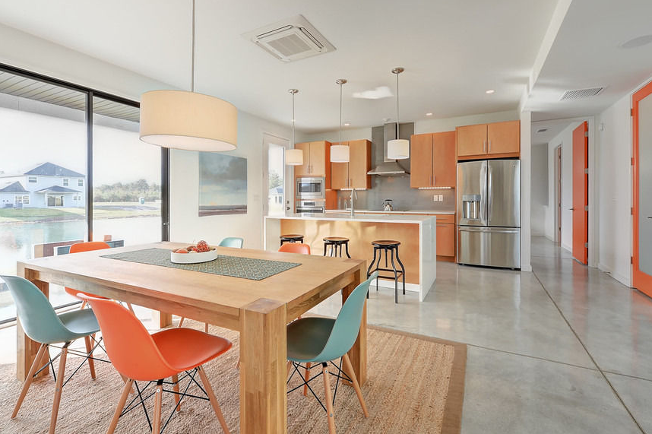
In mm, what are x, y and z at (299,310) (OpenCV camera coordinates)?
(-113, 404, 1385)

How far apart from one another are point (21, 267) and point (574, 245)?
7.60m

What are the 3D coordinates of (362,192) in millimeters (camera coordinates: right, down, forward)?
(810, -554, 7022)

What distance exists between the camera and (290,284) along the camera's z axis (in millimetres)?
1509

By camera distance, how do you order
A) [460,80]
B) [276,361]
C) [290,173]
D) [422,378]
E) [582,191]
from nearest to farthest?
[276,361] < [422,378] < [460,80] < [582,191] < [290,173]

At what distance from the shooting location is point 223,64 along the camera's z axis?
350 centimetres

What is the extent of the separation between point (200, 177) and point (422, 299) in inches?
137

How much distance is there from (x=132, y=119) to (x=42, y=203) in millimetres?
1369

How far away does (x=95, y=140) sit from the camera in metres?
3.48

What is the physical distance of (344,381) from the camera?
2.01 m

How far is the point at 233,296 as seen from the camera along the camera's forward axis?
1333mm

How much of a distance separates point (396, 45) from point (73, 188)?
3636 millimetres

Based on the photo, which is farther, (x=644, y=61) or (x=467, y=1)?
(x=644, y=61)

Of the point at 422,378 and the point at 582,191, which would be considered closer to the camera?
the point at 422,378

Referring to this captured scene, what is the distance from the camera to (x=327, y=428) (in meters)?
1.63

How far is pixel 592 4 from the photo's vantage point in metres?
2.07

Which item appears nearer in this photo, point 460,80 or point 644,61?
point 644,61

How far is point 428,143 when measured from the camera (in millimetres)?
5921

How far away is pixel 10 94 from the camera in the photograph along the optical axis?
2.86 meters

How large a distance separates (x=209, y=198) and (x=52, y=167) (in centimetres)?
193

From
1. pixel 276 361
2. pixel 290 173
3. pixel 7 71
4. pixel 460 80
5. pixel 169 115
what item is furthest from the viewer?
pixel 290 173

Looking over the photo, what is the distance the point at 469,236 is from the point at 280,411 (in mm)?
4848

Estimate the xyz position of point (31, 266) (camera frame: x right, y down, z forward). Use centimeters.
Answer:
(-178, 30, 192)
